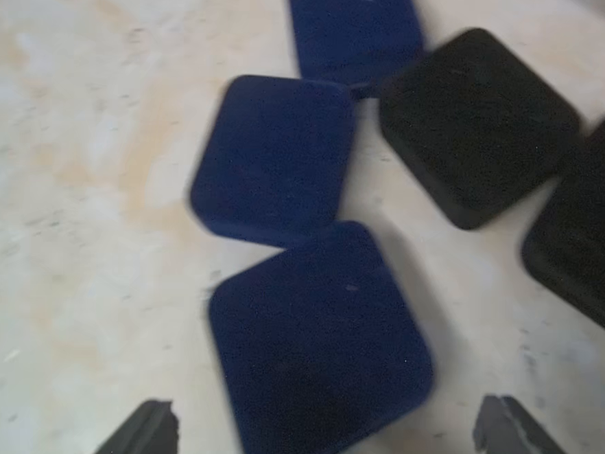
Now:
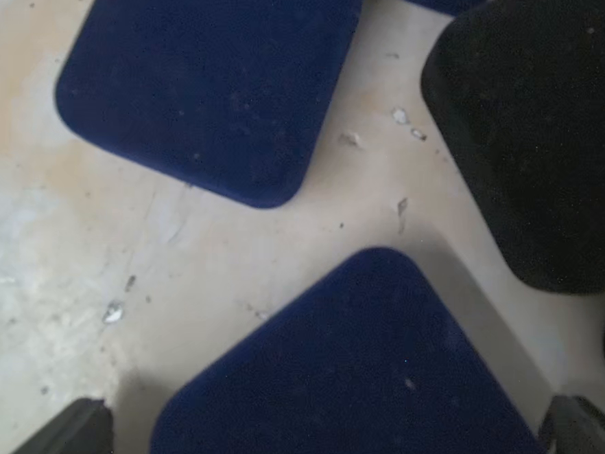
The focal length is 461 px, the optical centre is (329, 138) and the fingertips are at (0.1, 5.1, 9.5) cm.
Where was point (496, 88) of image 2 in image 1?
[410, 112]
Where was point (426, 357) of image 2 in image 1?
[364, 275]
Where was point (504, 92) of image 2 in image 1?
[415, 113]
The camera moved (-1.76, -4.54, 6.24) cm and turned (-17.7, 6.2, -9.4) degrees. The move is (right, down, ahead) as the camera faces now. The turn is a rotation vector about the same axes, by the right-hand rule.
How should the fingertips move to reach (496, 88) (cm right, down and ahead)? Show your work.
Same point in image 1: (410, 112)
Lens distortion: small
With the camera's turn undone = (410, 112) rotated by (17.7, -6.2, 9.4) degrees = (378, -26)
Disparity in x = 378 - 496 = -118 px
Pixels from centre = 378 - 329 = 49 px
Depth = (focal length * move right - pixels from centre * move ahead) / disparity = (461 * (-1.76) - 49 * 6.24) / (-118) = (-811.36 - 305.76) / (-118) = -1117.12 / (-118) = 9.5 cm
Right of the camera = (x - centre x) * depth / focal length = (496 - 329) * 9.5 / 461 = 3.4 cm
Down from the camera = (y - centre y) * depth / focal length = (88 - 138) * 9.5 / 461 = -1.0 cm
Offset = (right, down, depth) - fingertips = (3.4, -1.0, 9.5) - (0.1, 5.1, 9.5) = (3.3, -6.1, 0.0) cm
Between the fingers? no
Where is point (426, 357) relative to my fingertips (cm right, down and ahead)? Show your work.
Same point in image 1: (364, 275)
Lens distortion: small
With the camera's turn undone = (364, 275) rotated by (17.7, -6.2, 9.4) degrees = (303, 129)
Disparity in y = 129 - 357 = -228 px
Pixels from centre = 129 - 138 = -9 px
Depth = (focal length * move down - pixels from centre * move ahead) / disparity = (461 * (-4.54) - (-9) * 6.24) / (-228) = (-2092.94 - (-56.16)) / (-228) = -2036.78 / (-228) = 8.9 cm
Right of the camera: about 1.9 cm
Down from the camera: about 3.9 cm
Offset = (right, down, depth) - fingertips = (1.9, 3.9, 8.9) - (0.1, 5.1, 9.5) = (1.8, -1.2, -0.6) cm
Between the fingers? maybe
